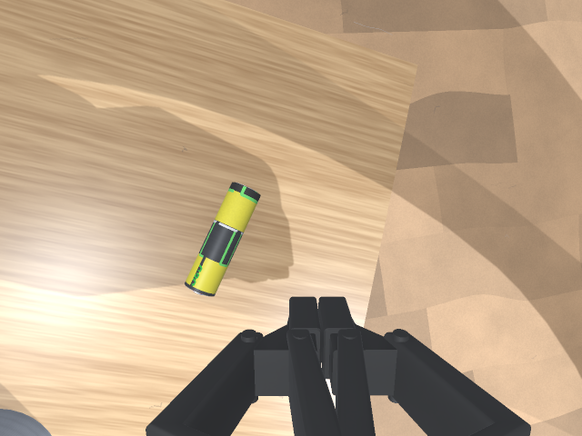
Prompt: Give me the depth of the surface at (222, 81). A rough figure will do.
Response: The camera is separated from the surface at (222, 81) by 6 in.

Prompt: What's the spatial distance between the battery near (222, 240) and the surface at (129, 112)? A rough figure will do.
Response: The estimated distance from the surface at (129, 112) to the battery near (222, 240) is 3 in.

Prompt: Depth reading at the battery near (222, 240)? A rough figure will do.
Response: From the viewpoint of this photo, the battery near (222, 240) is 6 in away.

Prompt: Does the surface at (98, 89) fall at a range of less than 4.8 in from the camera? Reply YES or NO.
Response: NO

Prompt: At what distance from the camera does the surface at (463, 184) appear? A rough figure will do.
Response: Relative to the camera, the surface at (463, 184) sits at a depth of 7 in.

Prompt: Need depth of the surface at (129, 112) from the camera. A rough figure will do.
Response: The depth of the surface at (129, 112) is 6 in.

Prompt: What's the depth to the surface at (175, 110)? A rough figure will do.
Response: The surface at (175, 110) appears at a camera distance of 6 in.

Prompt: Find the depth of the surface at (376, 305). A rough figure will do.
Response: The depth at the surface at (376, 305) is 7 in.

